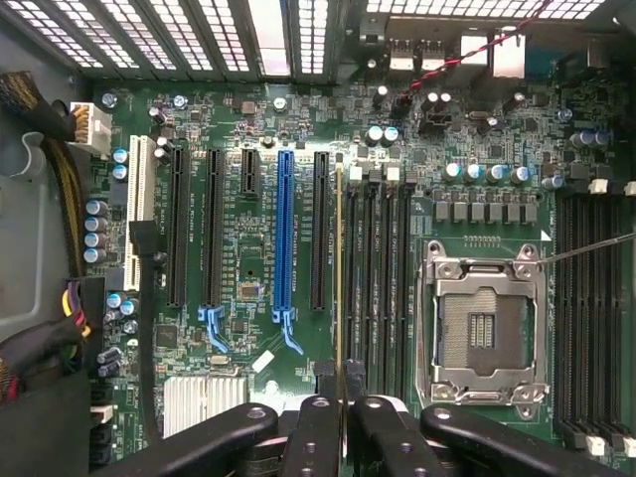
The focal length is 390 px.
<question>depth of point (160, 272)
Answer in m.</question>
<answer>Close to 0.227 meters.</answer>
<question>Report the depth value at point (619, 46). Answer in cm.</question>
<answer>21.5 centimeters or so.</answer>
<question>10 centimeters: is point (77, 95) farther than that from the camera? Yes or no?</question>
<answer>Yes</answer>
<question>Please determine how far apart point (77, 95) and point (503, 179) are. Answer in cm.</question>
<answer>Looks like 25.4 centimeters.</answer>
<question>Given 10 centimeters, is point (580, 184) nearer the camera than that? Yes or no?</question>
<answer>No</answer>
